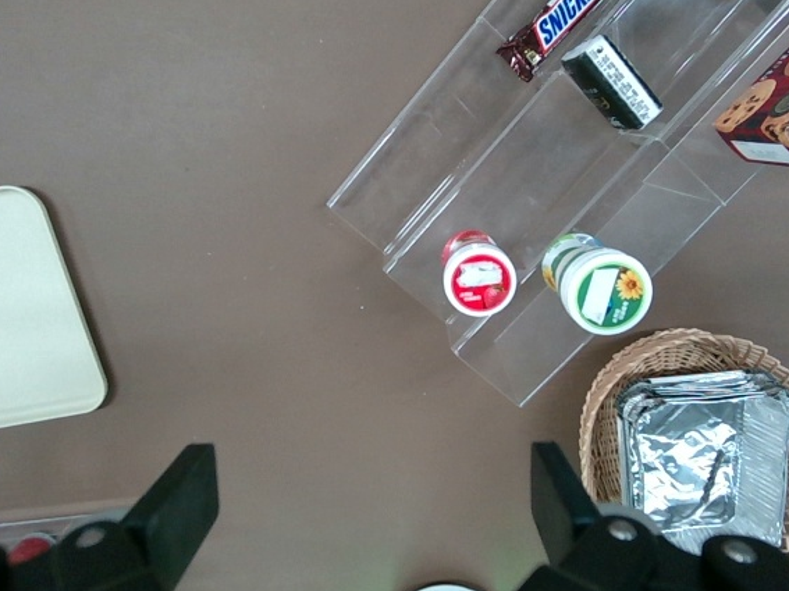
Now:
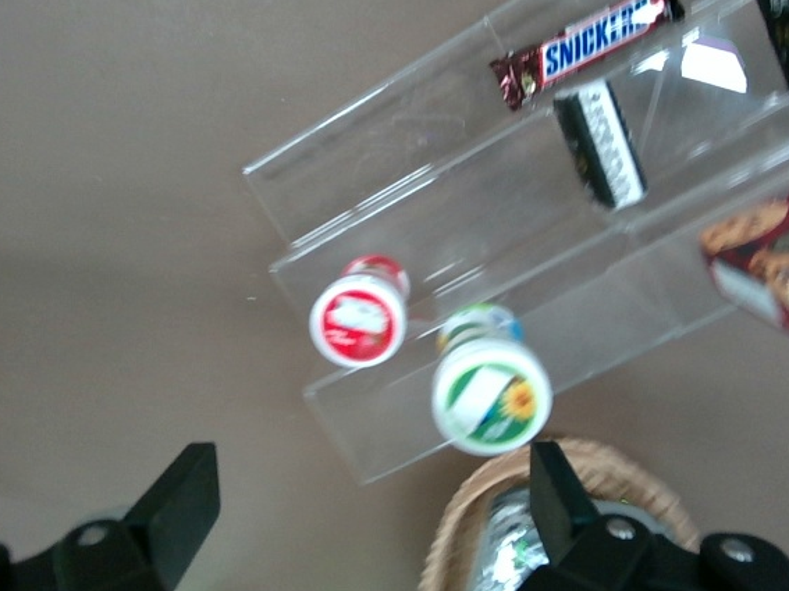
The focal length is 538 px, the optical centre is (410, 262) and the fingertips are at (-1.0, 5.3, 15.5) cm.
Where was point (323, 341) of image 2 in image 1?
[458, 303]
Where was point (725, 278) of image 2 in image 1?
[746, 147]
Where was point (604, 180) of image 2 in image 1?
[627, 109]
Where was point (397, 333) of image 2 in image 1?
[512, 277]
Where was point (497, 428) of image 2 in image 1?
[620, 312]
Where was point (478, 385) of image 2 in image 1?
[596, 285]
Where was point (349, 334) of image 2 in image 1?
[476, 291]
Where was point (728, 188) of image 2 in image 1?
[722, 81]
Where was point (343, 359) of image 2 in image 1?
[477, 312]
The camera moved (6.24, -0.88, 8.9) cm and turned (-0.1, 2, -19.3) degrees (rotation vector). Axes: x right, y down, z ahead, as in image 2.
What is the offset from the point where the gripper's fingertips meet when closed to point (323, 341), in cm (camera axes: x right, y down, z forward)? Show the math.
Same point in image 1: (458, 303)
Lens distortion: small
Without the rotation = (458, 303) rotated by (0.1, -2, 19.3) degrees = (423, 312)
Shift in x = 423 − 323 = 100 px
Pixels from centre = 423 − 410 = 13 px
Depth = (focal length × move right − pixels from centre × move ahead) / shift = (538 × 6.24 − 13 × 8.9) / 100 = (3357.12 − 115.7) / 100 = 3241.42 / 100 = 32.4 cm
Right of the camera = (x − centre x) × depth / focal length = (323 − 410) × 32.4 / 538 = -5.2 cm
Down from the camera = (y − centre y) × depth / focal length = (341 − 262) × 32.4 / 538 = 4.8 cm
Offset = (right, down, depth) − fingertips = (-5.2, 4.8, 32.4) − (-1.0, 5.3, 15.5) = (-4.2, -0.5, 16.9) cm
Between the fingers? no
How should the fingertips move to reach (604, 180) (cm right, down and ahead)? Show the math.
Same point in image 1: (627, 109)
Lens distortion: small
Without the rotation = (627, 109) rotated by (0.1, -2, 19.3) degrees = (644, 186)
Shift in x = 644 − 604 = 40 px
Pixels from centre = 644 − 410 = 234 px
Depth = (focal length × move right − pixels from centre × move ahead) / shift = (538 × 6.24 − 234 × 8.9) / 40 = (3357.12 − 2082.6) / 40 = 1274.52 / 40 = 31.9 cm
Right of the camera = (x − centre x) × depth / focal length = (604 − 410) × 31.9 / 538 = 11.5 cm
Down from the camera = (y − centre y) × depth / focal length = (180 − 262) × 31.9 / 538 = -4.9 cm
Offset = (right, down, depth) − fingertips = (11.5, -4.9, 31.9) − (-1.0, 5.3, 15.5) = (12.5, -10.2, 16.4) cm
Between the fingers? no
